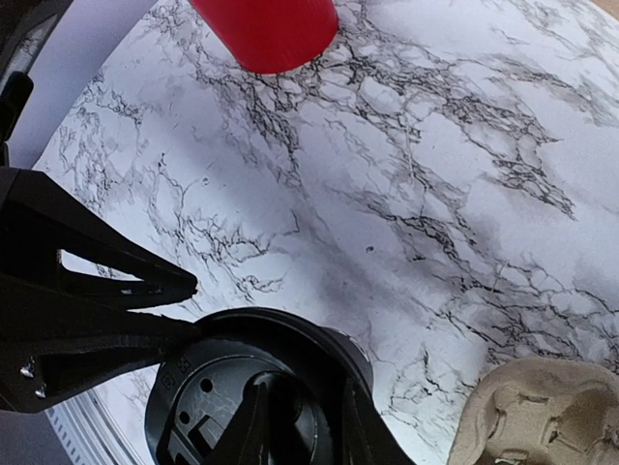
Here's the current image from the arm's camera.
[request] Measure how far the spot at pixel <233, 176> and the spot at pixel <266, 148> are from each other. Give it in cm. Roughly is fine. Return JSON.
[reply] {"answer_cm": 3}
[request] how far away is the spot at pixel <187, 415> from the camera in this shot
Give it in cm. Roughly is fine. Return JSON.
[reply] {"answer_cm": 10}
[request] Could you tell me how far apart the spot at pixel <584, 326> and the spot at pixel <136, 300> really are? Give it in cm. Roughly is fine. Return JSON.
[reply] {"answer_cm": 25}
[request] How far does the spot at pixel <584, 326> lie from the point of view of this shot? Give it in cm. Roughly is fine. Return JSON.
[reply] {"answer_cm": 15}
